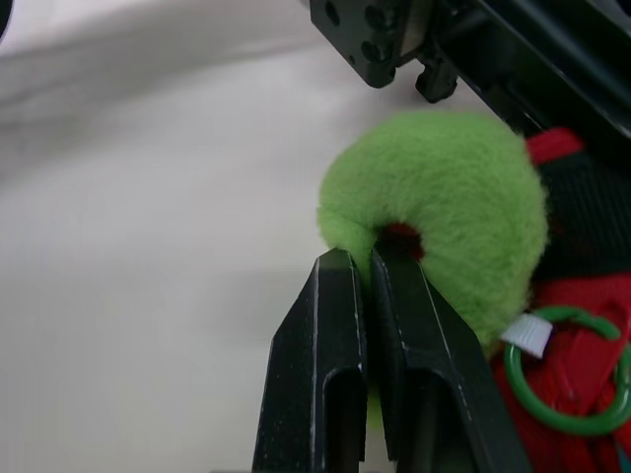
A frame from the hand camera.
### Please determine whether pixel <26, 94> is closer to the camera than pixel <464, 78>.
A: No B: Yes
A

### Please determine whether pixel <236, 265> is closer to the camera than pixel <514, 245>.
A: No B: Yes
A

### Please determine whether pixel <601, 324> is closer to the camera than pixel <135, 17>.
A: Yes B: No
A

